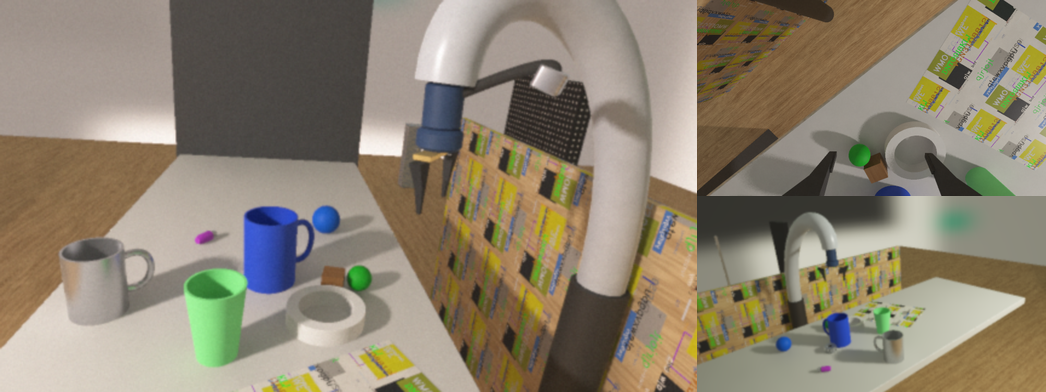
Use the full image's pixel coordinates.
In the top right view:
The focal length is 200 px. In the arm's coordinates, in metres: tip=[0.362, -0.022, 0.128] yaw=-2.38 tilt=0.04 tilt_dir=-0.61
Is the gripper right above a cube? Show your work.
Cube: pixel (876, 168)
Where the gripper would land: (877, 95)
Gap right in the image ~ 0.001 m
Gap up in the image ~ -0.125 m
Image right, in the arm's axes = (cos(yaw), sin(yaw)) = (cos(-2.38), sin(-2.38)) = (-0.724, -0.690)
Image up, in the arm's axes = (-sin(yaw), cos(yaw)) = (0.690, -0.724)
Move = gap right * image right + gap up * image up = 0.001 * (-0.724, -0.690) + (-0.125) * (0.690, -0.724) = (-0.087, 0.090) m
Goal = tip + move = (0.362, -0.022) + (-0.087, 0.090) = (0.275, 0.068) m
Length of the move = sqrt((-0.087)**2 + 0.090**2) = 0.125 m
Lined up (within 0.02 m)? 0.125 >= 0.02, so no
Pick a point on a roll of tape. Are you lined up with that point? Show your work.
Roll of tape: pixel (907, 132)
Where the gripper would land: (877, 95)
Gap right in the image ~ 0.053 m
Gap up in the image ~ -0.056 m
Image right, in the arm's axes = (cos(yaw), sin(yaw)) = (cos(-2.38), sin(-2.38)) = (-0.724, -0.690)
Image up, in the arm's axes = (-sin(yaw), cos(yaw)) = (0.690, -0.724)
Move = gap right * image right + gap up * image up = 0.053 * (-0.724, -0.690) + (-0.056) * (0.690, -0.724) = (-0.077, 0.004) m
Goal = tip + move = (0.362, -0.022) + (-0.077, 0.004) = (0.285, -0.018) m
Length of the move = sqrt((-0.077)**2 + 0.004**2) = 0.077 m
Lined up (within 0.02 m)? 0.077 >= 0.02, so no
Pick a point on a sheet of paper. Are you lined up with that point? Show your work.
Sheet of paper: pixel (991, 81)
Where the gripper would land: (877, 95)
Gap right in the image ~ 0.195 m
Gap up in the image ~ 0.030 m
Image right, in the arm's axes = (cos(yaw), sin(yaw)) = (cos(-2.38), sin(-2.38)) = (-0.724, -0.690)
Image up, in the arm's axes = (-sin(yaw), cos(yaw)) = (0.690, -0.724)
Move = gap right * image right + gap up * image up = 0.195 * (-0.724, -0.690) + 0.030 * (0.690, -0.724) = (-0.120, -0.156) m
Goal = tip + move = (0.362, -0.022) + (-0.120, -0.156) = (0.242, -0.178) m
Length of the move = sqrt((-0.120)**2 + (-0.156)**2) = 0.197 m
Lined up (within 0.02 m)? 0.197 >= 0.02, so no
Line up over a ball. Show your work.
Ball: pixel (859, 155)
Where the gripper would land: (877, 95)
Gap right in the image ~ -0.029 m
Gap up in the image ~ -0.097 m
Image right, in the arm's axes = (cos(yaw), sin(yaw)) = (cos(-2.38), sin(-2.38)) = (-0.724, -0.690)
Image up, in the arm's axes = (-sin(yaw), cos(yaw)) = (0.690, -0.724)
Move = gap right * image right + gap up * image up = -0.029 * (-0.724, -0.690) + (-0.097) * (0.690, -0.724) = (-0.046, 0.090) m
Goal = tip + move = (0.362, -0.022) + (-0.046, 0.090) = (0.316, 0.068) m
Length of the move = sqrt((-0.046)**2 + 0.090**2) = 0.101 m
Lined up already (within 0.02 m)? 0.101 >= 0.02, so no
